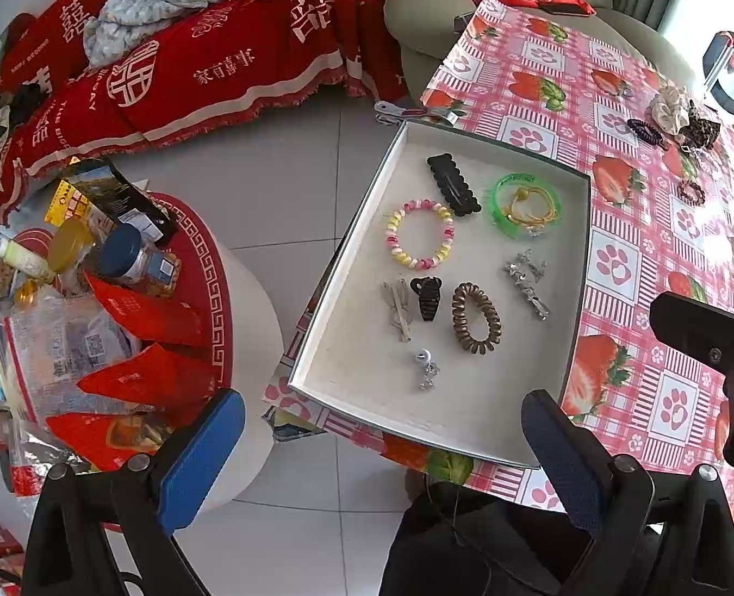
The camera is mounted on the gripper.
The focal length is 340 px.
Give me the depth of the white tray at pixel [358, 228]. Answer in cm. Roughly is fine. Say it as you would aloud.
=> twenty-nine centimetres
Find the depth of the red-draped sofa at pixel [189, 49]. Answer in cm. Roughly is fine. Say it as you would aloud.
=> seventy-four centimetres
the depth at the round red-topped side table at pixel [205, 272] in cm? Roughly is fine. Say it as you would aloud.
=> fifty-six centimetres
